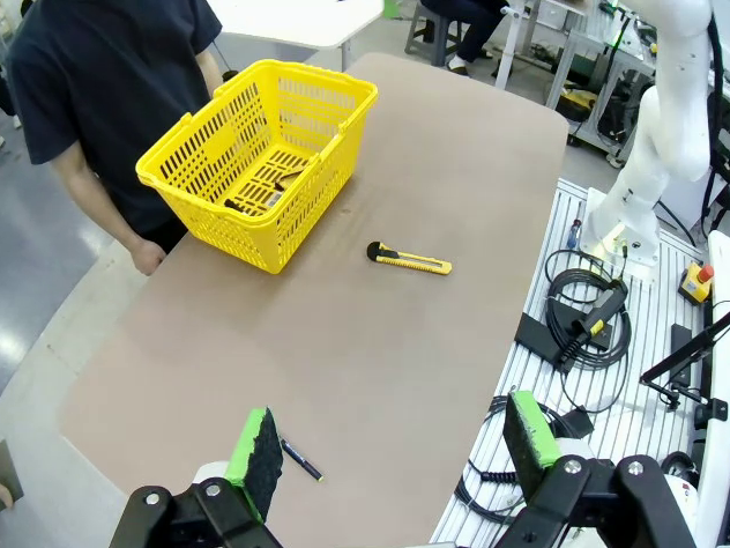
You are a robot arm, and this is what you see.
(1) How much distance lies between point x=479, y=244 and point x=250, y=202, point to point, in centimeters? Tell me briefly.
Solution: The distance of point x=479, y=244 from point x=250, y=202 is about 42.9 centimeters.
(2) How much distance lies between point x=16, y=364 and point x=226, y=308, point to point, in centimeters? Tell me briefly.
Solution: The distance of point x=16, y=364 from point x=226, y=308 is about 162.6 centimeters.
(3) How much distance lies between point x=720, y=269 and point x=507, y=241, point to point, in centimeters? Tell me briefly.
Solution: The distance of point x=720, y=269 from point x=507, y=241 is about 66.6 centimeters.
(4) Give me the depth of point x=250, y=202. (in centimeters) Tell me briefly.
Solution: Seen from the camera, point x=250, y=202 lies at a depth of 75.6 centimeters.
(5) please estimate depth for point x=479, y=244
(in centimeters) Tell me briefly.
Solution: Point x=479, y=244 has a depth from the camera of 73.1 centimeters.
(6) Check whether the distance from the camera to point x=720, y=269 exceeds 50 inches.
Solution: no
